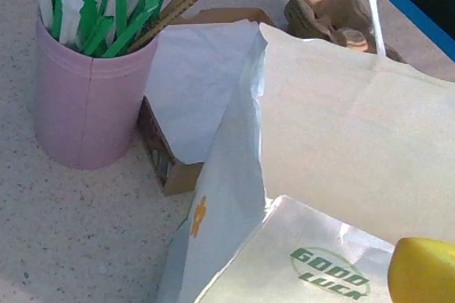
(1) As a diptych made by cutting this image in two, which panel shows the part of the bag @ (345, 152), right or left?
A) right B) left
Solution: A
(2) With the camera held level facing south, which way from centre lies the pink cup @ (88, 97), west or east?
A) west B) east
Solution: B
